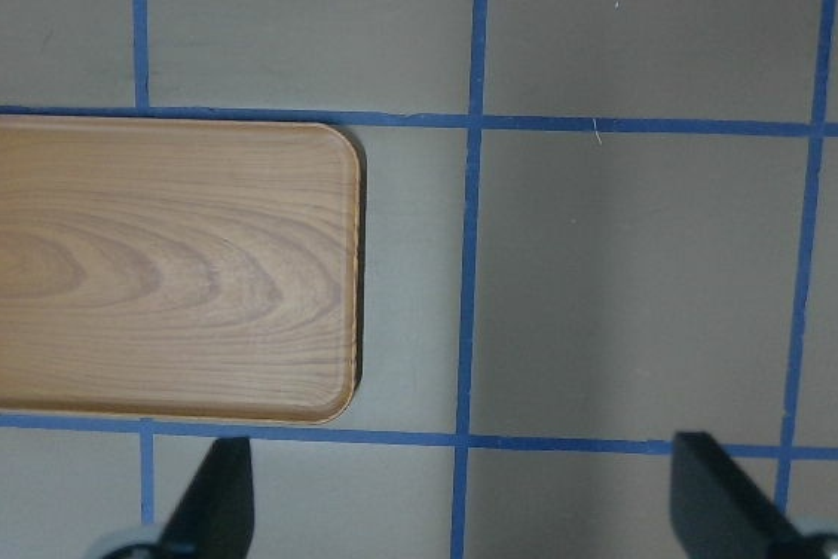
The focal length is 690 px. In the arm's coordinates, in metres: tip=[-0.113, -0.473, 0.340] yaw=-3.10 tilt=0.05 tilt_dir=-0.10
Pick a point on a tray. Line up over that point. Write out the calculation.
Tray: pixel (143, 268)
Spot straight below the gripper: (442, 235)
Gap right in the picture ≈ -0.224 m
Gap up in the picture ≈ -0.024 m
Picture right, in the arm's axes = (cos(yaw), sin(yaw)) = (cos(-3.10), sin(-3.10)) = (-0.999, -0.042)
Picture up, in the arm's axes = (-sin(yaw), cos(yaw)) = (0.042, -0.999)
Move = gap right * picture right + gap up * picture up = -0.224 * (-0.999, -0.042) + (-0.024) * (0.042, -0.999) = (0.223, 0.033) m
New position = tip + move = (-0.113, -0.473) + (0.223, 0.033) = (0.110, -0.440) m
Distance to move = sqrt(0.223^2 + 0.033^2) = 0.225 m
Lined up before the move (within 0.02 m)? 0.225 >= 0.02, so no
